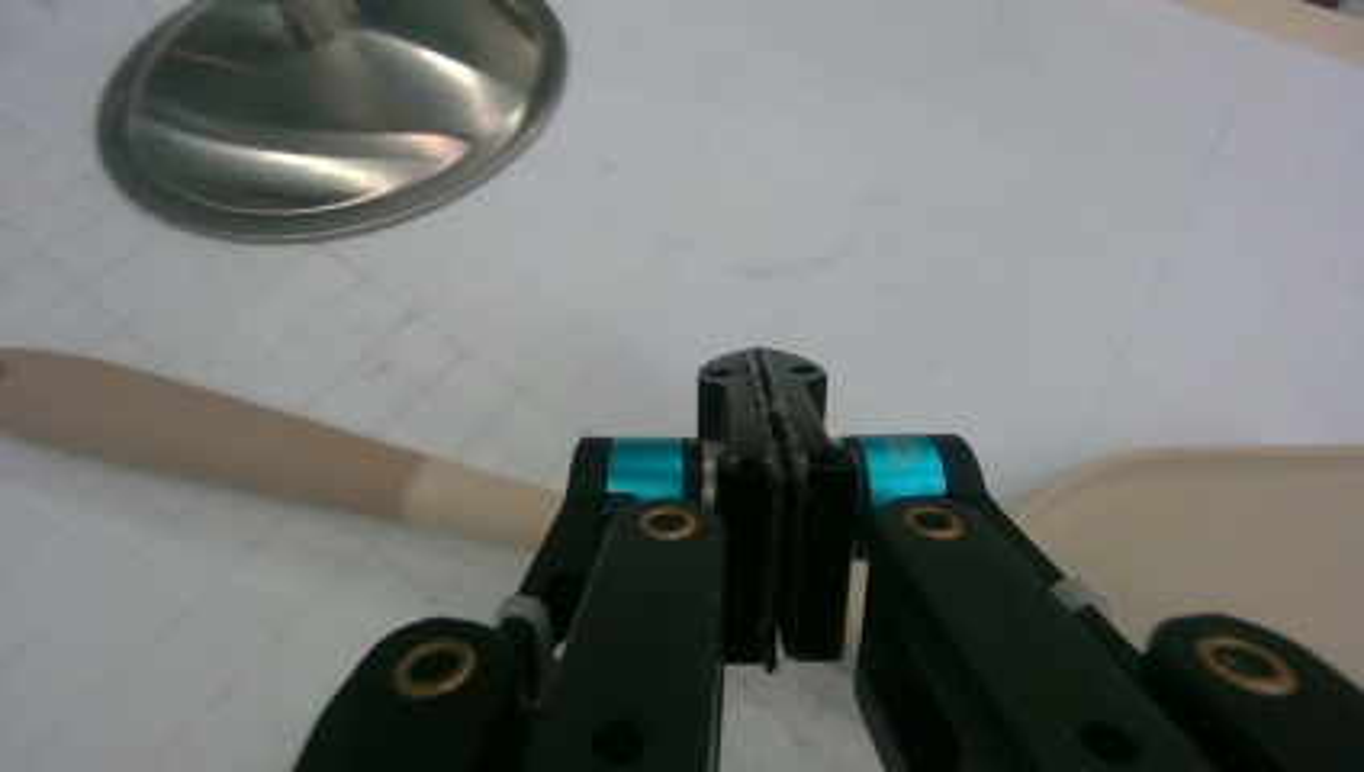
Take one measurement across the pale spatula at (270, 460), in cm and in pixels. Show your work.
True size ~ 1.8 cm
Edges: (263, 492), (282, 413)
Size in the image = sqrt((282 - 263)**2 + (492 - 413)**2) = 81 px
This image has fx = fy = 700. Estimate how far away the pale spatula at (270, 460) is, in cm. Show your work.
Depth = focal length * true size / size in the image = 700 * 1.8 / 81 = 15.6 cm
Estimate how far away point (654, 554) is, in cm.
6.3
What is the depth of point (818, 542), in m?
0.073
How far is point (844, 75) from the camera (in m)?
0.231
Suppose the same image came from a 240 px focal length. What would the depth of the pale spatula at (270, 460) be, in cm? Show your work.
Depth = focal length * true size / size in the image = 240 * 1.8 / 81 = 5.3 cm
